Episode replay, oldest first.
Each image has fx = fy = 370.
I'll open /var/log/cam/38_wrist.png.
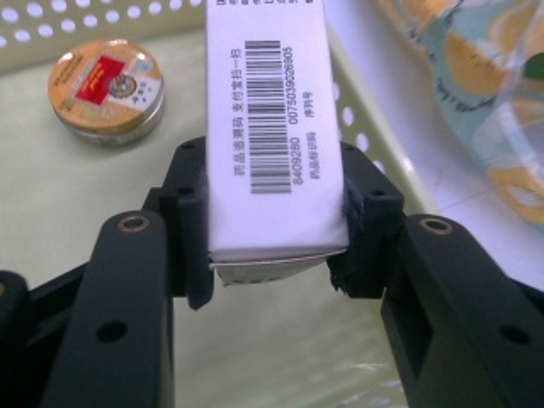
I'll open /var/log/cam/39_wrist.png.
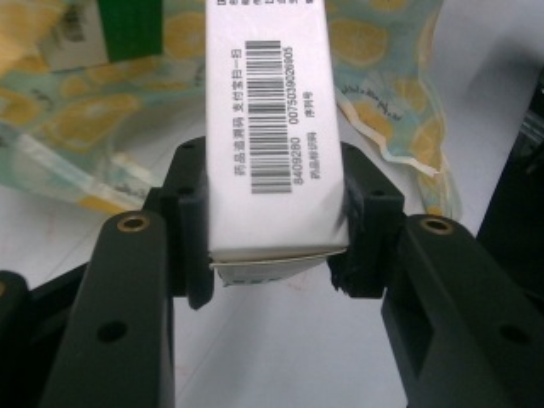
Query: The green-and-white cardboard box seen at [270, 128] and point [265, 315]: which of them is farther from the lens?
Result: point [265, 315]
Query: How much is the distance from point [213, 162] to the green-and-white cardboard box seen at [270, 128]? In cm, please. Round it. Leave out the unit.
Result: 2
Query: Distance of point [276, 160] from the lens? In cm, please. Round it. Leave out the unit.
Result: 10
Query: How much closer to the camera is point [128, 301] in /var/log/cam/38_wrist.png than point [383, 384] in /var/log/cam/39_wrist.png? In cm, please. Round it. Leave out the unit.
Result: 16
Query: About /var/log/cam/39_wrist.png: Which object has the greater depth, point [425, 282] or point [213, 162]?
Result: point [213, 162]
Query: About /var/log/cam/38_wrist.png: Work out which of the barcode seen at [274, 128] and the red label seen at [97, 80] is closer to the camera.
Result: barcode
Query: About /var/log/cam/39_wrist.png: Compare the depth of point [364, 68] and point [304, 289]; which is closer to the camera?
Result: point [304, 289]
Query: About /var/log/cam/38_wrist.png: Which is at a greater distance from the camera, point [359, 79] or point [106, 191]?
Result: point [106, 191]
